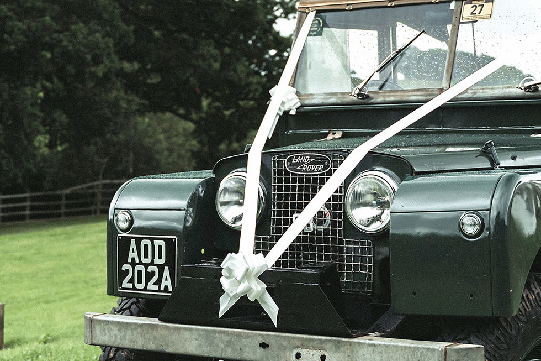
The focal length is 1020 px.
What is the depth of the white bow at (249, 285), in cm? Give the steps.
Endpoints: (228, 254), (275, 326)
Physical span ~ 36.5 cm
Span in the image = sqrt((275 - 228)**2 + (326 - 254)**2) = 86 px
Distance from the camera = focal length * physical span / span in the image = 1020 * 36.5 / 86 = 432.9 cm
